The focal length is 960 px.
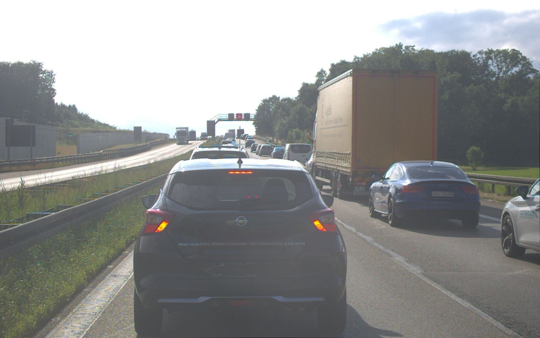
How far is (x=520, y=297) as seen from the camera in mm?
10380

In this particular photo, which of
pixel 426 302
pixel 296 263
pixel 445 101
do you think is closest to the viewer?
pixel 296 263

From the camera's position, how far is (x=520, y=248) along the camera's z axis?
14199 mm

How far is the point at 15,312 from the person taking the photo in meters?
8.06

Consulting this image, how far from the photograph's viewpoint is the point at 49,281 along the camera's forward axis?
9.60 m

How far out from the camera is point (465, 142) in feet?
93.3

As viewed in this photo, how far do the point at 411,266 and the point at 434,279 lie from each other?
135 centimetres

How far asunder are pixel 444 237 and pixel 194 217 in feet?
36.0

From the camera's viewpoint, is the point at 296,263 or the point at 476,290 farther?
the point at 476,290

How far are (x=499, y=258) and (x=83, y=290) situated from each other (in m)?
6.61

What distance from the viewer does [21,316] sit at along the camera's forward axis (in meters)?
8.30

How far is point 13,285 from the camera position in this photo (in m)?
8.13

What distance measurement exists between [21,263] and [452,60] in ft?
65.8

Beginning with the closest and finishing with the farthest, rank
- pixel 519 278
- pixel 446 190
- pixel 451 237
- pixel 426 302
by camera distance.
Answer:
pixel 426 302 → pixel 519 278 → pixel 451 237 → pixel 446 190

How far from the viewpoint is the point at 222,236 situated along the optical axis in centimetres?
743

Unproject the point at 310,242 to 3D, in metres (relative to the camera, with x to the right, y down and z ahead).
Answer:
(0.33, 0.60, 7.56)

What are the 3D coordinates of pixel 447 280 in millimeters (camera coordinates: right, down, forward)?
(2170, 1374, 11656)

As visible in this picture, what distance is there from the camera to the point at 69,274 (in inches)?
426

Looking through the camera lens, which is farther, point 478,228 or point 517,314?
point 478,228

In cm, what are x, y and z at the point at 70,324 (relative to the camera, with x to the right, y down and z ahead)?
(-176, 140, 856)

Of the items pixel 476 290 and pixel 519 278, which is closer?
pixel 476 290

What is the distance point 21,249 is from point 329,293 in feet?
13.1

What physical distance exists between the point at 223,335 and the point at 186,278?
0.70m
